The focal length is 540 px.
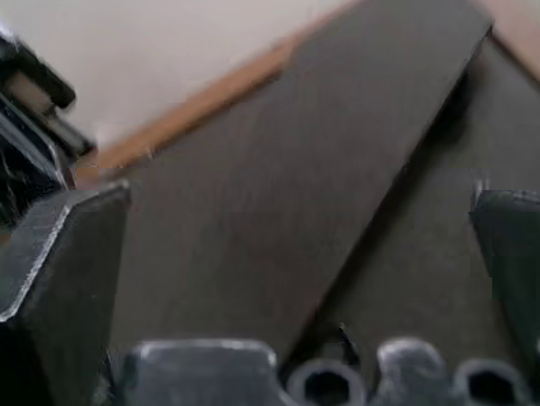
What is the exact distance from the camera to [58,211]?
0.076 meters

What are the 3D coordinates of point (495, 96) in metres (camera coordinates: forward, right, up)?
(0.165, 0.070, 0.033)

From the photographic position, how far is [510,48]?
171mm

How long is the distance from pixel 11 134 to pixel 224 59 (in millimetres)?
109

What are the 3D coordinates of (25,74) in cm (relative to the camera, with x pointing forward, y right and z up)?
(18.7, -8.6, 4.5)

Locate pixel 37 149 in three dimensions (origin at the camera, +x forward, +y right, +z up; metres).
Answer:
(0.150, -0.065, 0.015)

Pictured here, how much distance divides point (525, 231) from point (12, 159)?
128 mm

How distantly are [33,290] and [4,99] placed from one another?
118 millimetres

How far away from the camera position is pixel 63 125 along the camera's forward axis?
0.195 metres

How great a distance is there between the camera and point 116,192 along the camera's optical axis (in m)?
0.092

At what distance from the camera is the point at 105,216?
85mm

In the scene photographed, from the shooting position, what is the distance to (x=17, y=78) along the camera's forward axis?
7.20 inches

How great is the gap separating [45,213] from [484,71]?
14.5 cm

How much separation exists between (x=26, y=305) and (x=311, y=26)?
0.181 meters

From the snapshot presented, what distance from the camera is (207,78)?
23.6 cm

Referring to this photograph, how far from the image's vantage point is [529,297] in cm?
8.7

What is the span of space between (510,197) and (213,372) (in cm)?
6.5

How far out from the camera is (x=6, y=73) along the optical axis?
178mm
